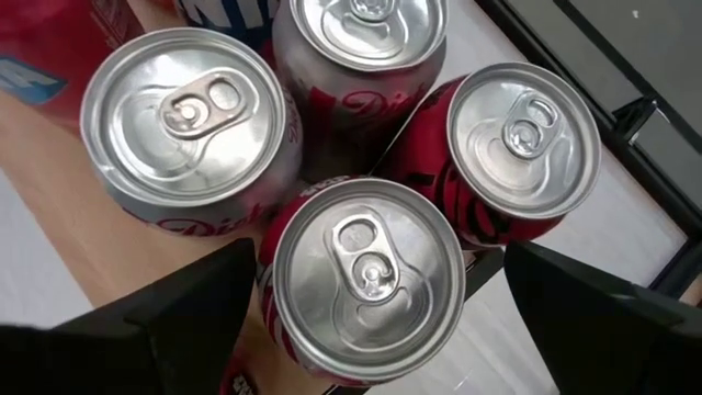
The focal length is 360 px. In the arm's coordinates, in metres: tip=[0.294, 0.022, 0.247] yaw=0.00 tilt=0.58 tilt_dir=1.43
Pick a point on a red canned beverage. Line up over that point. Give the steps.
Red canned beverage: pixel (496, 151)
Where the gripper would land: (383, 258)
Gap right in the picture ≈ 0.030 m
Gap up in the picture ≈ 0.030 m
Picture right, in the arm's axes = (cos(yaw), sin(yaw)) = (cos(0.00), sin(0.00)) = (1.000, 0.000)
Picture up, in the arm's axes = (-sin(yaw), cos(yaw)) = (0.000, 1.000)
Move = gap right × picture right + gap up × picture up = 0.030 × (1.000, 0.000) + 0.030 × (0.000, 1.000) = (0.030, 0.030) m
New position = tip + move = (0.294, 0.022) + (0.030, 0.030) = (0.324, 0.052) m
Distance to move = √(0.030² + 0.030²) = 0.042 m
Already lined up (within 0.02 m)? 0.042 ≥ 0.02, so no
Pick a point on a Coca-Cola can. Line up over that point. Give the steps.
Coca-Cola can: pixel (359, 48)
Where the gripper would land: (383, 258)
Gap right in the picture ≈ -0.010 m
Gap up in the picture ≈ 0.060 m
Picture right, in the arm's axes = (cos(yaw), sin(yaw)) = (cos(0.00), sin(0.00)) = (1.000, 0.000)
Picture up, in the arm's axes = (-sin(yaw), cos(yaw)) = (0.000, 1.000)
Move = gap right × picture right + gap up × picture up = -0.010 × (1.000, 0.000) + 0.060 × (0.000, 1.000) = (-0.010, 0.060) m
New position = tip + move = (0.294, 0.022) + (-0.010, 0.060) = (0.284, 0.082) m
Distance to move = √((-0.010)² + 0.060²) = 0.061 m
Already lined up (within 0.02 m)? 0.061 ≥ 0.02, so no
